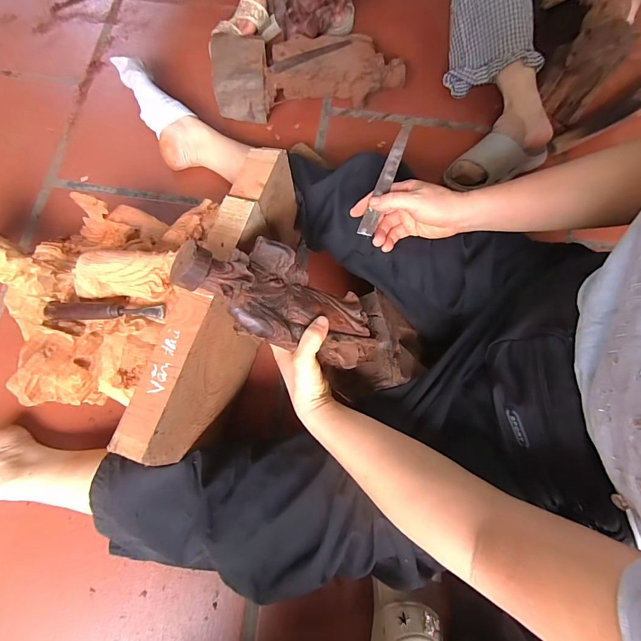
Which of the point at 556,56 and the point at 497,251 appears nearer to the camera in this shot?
the point at 497,251

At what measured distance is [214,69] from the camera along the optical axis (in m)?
0.628

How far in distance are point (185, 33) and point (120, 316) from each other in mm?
750

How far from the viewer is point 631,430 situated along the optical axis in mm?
183

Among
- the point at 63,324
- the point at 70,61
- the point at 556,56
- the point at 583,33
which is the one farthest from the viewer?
the point at 70,61

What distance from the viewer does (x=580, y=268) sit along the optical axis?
1.159 feet

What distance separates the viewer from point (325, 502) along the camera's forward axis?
0.360 m

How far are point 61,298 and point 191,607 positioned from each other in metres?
0.485

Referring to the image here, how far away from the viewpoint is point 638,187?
33.9cm

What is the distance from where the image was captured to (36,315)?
1.558 ft

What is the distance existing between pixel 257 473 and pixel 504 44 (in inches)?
33.95

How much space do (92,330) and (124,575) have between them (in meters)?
0.357

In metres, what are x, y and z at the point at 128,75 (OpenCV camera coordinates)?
(-0.356, -0.455, 0.639)

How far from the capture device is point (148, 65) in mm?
753

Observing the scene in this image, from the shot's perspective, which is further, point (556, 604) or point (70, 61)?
point (70, 61)

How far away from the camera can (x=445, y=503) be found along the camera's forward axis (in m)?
0.287

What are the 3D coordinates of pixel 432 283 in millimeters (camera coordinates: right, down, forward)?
(152, -51, 466)

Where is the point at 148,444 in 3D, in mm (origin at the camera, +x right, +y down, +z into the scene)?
(-170, 122, 338)

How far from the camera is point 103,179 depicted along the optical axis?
26.78 inches

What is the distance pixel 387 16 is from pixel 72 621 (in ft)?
4.275

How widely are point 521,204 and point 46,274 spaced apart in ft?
2.018

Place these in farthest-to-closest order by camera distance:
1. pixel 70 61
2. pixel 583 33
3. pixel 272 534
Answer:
pixel 70 61, pixel 583 33, pixel 272 534

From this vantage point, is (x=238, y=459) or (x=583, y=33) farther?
(x=583, y=33)
